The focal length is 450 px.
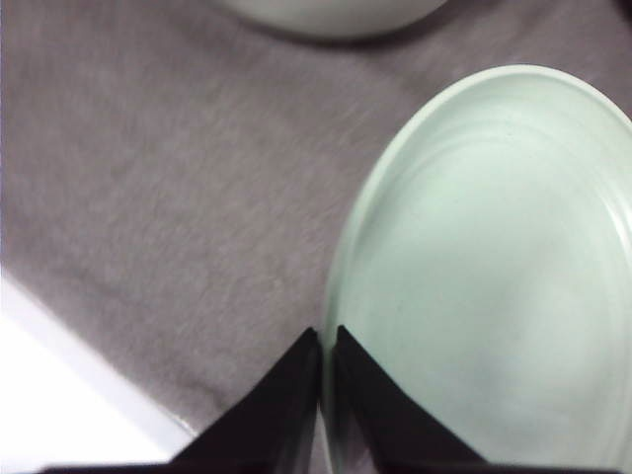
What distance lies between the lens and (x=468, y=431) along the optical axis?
15.6cm

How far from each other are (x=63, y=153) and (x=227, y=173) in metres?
0.093

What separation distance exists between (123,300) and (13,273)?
5.9 centimetres

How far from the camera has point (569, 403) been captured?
17.4 centimetres

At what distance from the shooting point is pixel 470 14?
333mm

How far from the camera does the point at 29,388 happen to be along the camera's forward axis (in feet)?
0.772

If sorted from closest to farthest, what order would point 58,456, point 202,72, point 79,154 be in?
point 58,456 < point 79,154 < point 202,72

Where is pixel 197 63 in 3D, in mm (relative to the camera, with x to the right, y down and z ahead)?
(-81, -110, 285)

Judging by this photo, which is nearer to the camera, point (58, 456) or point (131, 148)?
point (58, 456)

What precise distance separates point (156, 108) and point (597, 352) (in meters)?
0.264

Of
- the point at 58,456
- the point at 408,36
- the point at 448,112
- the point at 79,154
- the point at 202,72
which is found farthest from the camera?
the point at 408,36

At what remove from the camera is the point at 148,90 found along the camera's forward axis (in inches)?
10.88

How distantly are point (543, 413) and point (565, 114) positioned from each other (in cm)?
11.1

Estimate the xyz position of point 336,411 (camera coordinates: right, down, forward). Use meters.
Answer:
(0.003, 0.042, 0.107)

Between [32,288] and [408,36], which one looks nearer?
[32,288]

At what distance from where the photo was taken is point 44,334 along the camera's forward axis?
0.792ft

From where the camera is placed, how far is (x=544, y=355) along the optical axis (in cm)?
17.0

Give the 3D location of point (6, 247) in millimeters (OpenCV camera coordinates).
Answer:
(-174, 6, 245)

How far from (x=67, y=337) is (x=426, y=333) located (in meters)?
0.198

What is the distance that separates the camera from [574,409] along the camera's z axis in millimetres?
175

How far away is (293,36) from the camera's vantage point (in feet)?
0.937

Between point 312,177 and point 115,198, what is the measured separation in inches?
4.61

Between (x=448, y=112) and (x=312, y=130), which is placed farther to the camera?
(x=312, y=130)
